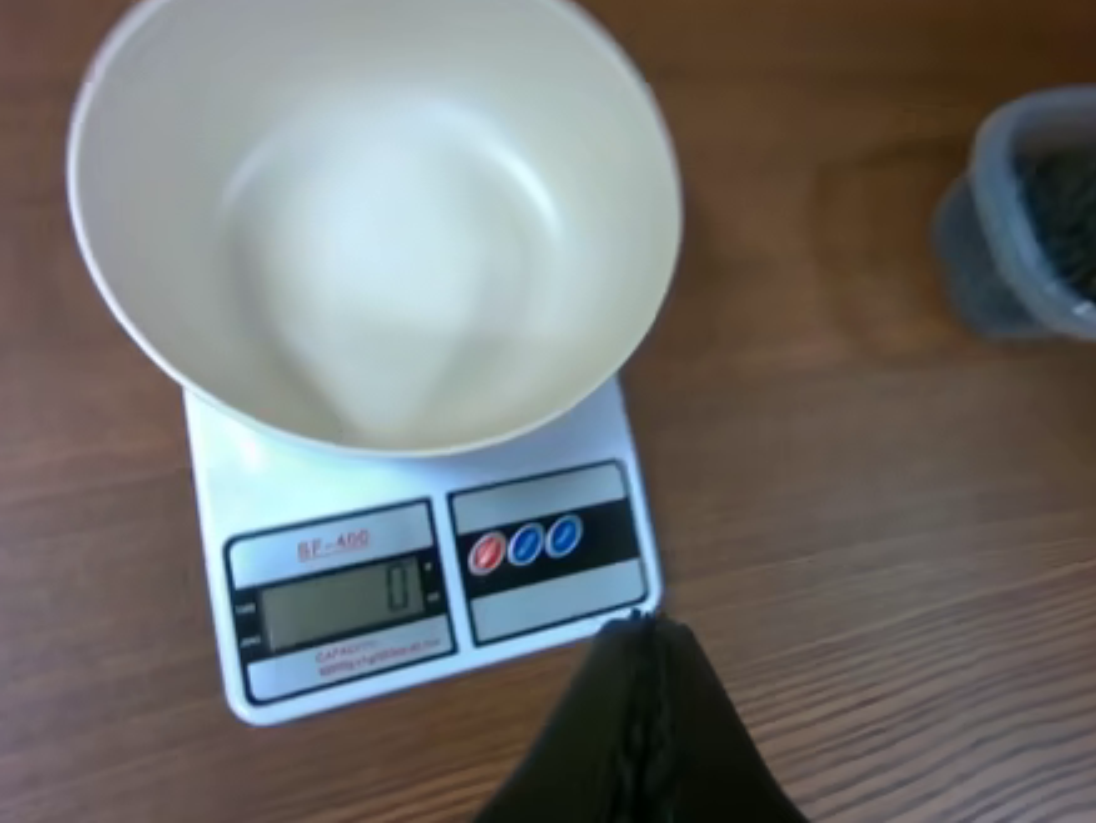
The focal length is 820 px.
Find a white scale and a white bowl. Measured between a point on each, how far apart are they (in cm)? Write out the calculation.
White scale: at (401, 571), depth ≈ 28.2 cm
White bowl: at (374, 193), depth ≈ 29.3 cm
Gap across the image ≈ 13.5 cm
Depth gap = 29.3 − 28.2 = 1.1 cm
Distance = √(gap across the image² + depth gap²) = √(13.5² + 1.1²) = 13.5 cm
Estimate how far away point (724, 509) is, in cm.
34.9
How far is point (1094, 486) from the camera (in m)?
0.415
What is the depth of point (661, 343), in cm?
36.1
